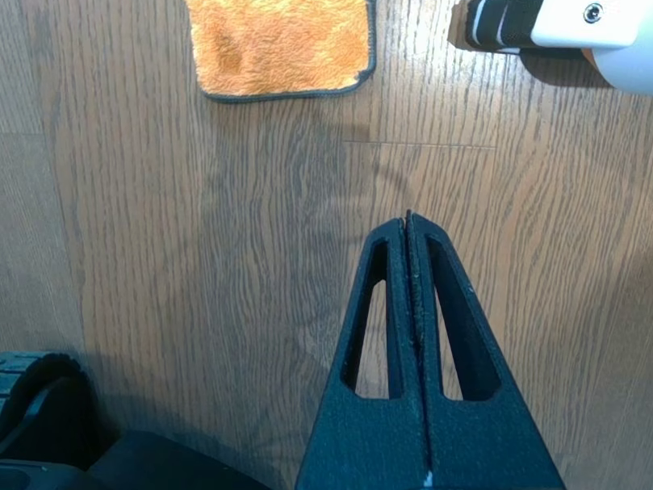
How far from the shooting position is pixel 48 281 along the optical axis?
19.84 inches

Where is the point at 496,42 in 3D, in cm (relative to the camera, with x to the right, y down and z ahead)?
(10.4, -12.4, 31.3)

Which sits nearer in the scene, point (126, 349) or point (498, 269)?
point (498, 269)

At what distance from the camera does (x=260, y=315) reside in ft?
1.599

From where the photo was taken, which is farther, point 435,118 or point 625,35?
point 435,118

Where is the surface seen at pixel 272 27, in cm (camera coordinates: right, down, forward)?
(-3.9, -16.2, 39.6)

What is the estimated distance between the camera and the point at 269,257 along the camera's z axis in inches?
18.38

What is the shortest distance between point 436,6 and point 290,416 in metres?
0.392

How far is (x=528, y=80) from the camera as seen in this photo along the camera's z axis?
15.31 inches

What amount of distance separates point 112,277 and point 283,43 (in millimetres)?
262

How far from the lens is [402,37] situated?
1.282ft

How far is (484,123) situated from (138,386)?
0.413 m

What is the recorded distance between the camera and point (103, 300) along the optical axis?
0.503 meters

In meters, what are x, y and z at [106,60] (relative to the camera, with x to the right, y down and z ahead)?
(-0.172, -0.145, 0.426)

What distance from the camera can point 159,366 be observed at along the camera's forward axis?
0.521 m

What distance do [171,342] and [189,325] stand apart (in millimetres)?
27

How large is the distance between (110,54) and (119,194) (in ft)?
0.373

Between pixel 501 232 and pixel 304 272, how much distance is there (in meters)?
0.175

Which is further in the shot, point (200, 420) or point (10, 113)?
point (200, 420)

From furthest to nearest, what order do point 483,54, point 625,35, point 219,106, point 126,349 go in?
point 126,349 > point 219,106 > point 483,54 > point 625,35

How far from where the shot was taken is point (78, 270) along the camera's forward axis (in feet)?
1.627

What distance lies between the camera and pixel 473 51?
15.25 inches

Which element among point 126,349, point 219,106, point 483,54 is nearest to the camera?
point 483,54
